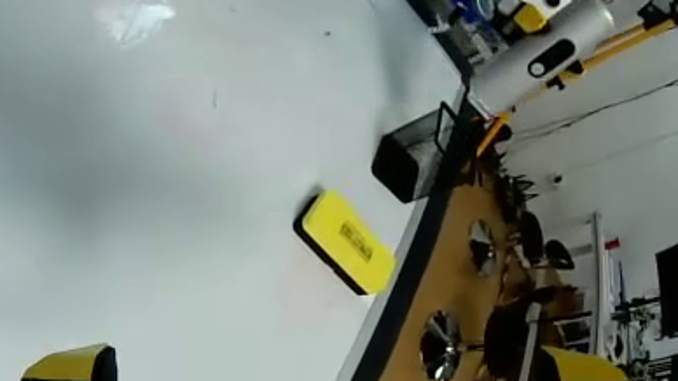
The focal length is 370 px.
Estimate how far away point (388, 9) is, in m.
0.608
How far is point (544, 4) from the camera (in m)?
0.352
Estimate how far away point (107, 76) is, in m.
0.258
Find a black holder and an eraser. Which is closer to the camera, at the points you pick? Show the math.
Black holder: at (415, 154), depth ≈ 41.8 cm
Eraser: at (346, 240), depth ≈ 34.5 cm
Comparison: 34.5 < 41.8
Answer: eraser
